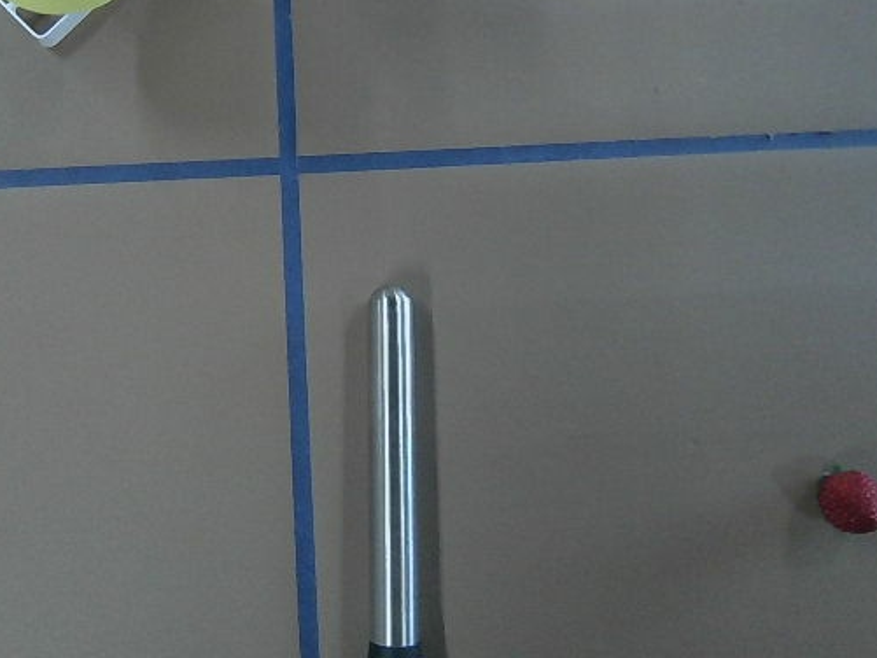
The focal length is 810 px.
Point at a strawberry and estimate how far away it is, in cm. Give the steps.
Position in the image: (851, 499)
Edges: (852, 471), (852, 532)
Span in pixels = 532 - 471 = 61 px
True span ≈ 3.0 cm
Depth = focal length × true span / span in pixels = 810 × 3.0 / 61 = 39.8 cm
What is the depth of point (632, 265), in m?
0.440
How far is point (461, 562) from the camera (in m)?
0.419
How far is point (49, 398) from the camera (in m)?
0.424
